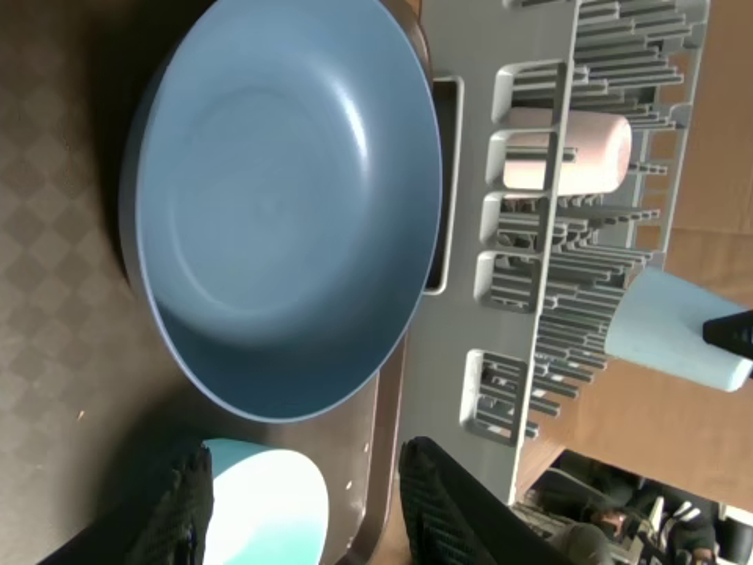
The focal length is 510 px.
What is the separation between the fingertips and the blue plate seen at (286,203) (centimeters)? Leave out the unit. 20.1
